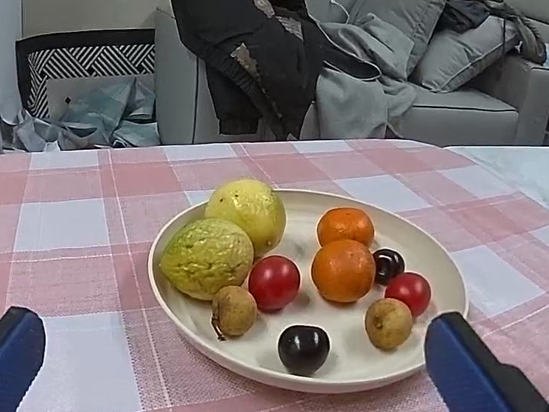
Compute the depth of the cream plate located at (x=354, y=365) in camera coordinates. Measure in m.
Looks like 0.226 metres.

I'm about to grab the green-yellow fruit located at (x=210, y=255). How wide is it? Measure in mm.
I'd say 51 millimetres.

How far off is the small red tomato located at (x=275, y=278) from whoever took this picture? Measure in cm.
About 25.7 centimetres.

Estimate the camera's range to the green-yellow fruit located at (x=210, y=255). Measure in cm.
Roughly 25.1 centimetres from the viewpoint.

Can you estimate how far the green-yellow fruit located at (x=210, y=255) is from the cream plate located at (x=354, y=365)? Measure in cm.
About 10.1 centimetres, straight-line.

